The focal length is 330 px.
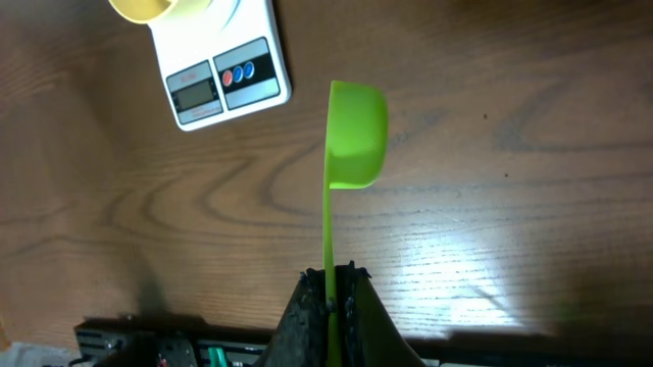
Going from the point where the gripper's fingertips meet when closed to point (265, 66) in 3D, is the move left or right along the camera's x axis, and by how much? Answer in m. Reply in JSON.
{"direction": "left", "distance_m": 0.054}

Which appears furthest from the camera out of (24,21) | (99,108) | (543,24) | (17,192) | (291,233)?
(17,192)

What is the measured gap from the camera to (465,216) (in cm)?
27.6

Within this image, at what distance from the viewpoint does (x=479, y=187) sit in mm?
267

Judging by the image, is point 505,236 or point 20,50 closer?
point 505,236

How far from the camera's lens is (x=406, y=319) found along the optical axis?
31.3 centimetres

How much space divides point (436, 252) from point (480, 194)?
0.208 feet

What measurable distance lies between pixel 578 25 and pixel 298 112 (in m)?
0.23

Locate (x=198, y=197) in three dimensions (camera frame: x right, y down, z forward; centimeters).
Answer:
(-15.4, 1.9, 40.7)

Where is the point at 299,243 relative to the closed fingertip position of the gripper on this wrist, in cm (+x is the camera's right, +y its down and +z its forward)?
(-2.5, 3.1, 25.7)

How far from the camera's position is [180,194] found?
42.0 cm

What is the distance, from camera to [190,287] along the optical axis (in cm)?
44.0

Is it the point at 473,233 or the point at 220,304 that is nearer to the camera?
the point at 473,233

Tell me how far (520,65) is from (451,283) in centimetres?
18.5

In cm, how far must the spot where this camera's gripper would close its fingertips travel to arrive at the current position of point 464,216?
21.7

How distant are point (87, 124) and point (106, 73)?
0.09m

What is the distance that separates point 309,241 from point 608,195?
0.25 metres

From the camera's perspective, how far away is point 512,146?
0.828 ft

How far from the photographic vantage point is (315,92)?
0.32 meters

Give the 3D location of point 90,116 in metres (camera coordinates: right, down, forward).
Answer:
(-0.338, -0.094, 0.476)

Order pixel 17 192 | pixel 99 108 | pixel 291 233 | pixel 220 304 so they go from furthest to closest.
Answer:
pixel 17 192 > pixel 99 108 > pixel 220 304 > pixel 291 233

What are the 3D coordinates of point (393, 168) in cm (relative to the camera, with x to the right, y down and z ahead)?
(6.3, -1.1, 29.6)

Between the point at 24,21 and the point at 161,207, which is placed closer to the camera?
the point at 161,207

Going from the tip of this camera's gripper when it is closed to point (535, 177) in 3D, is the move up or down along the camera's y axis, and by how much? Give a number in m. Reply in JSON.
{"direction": "up", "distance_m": 0.038}

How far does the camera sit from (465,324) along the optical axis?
28.9cm

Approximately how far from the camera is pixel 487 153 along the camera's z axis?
0.26m

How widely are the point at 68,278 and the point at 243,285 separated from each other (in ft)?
1.31
